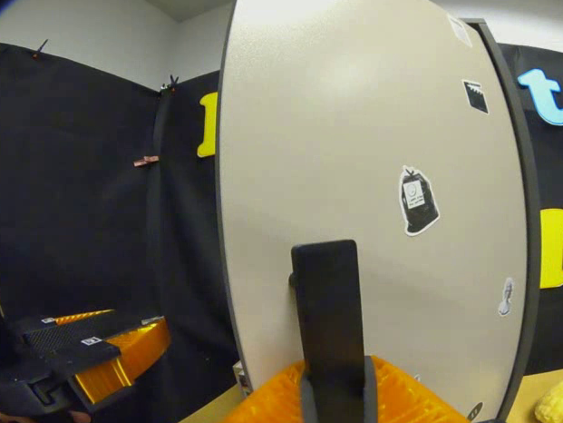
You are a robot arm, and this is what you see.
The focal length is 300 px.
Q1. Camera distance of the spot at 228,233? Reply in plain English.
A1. Estimated at 120mm.

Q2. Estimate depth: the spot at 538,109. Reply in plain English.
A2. Close to 583mm.

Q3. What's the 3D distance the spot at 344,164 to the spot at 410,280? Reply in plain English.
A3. Roughly 90mm.

